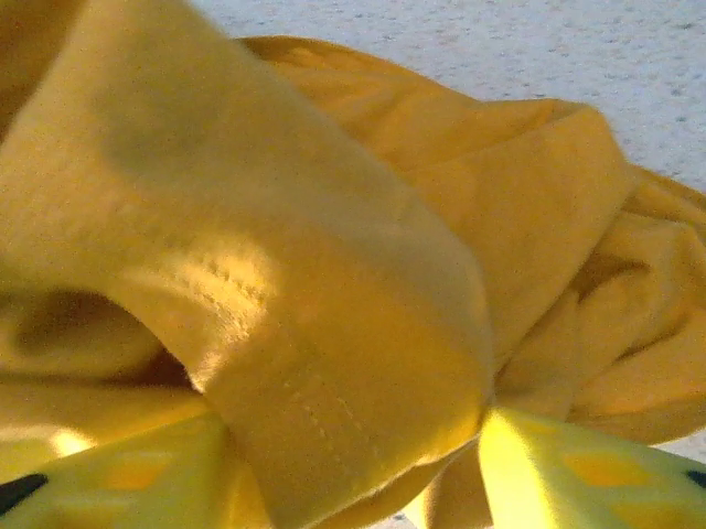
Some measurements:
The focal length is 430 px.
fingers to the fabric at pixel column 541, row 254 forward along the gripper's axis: 11.9 centimetres
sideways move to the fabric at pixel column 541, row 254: right 8.7 centimetres
